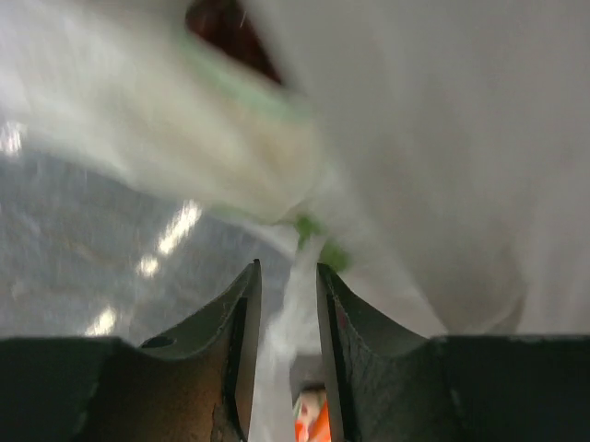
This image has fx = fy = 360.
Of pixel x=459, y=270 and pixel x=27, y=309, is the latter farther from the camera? No.
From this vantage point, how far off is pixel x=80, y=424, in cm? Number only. 2.9
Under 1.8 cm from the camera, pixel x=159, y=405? No.
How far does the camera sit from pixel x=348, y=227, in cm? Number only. 23.7
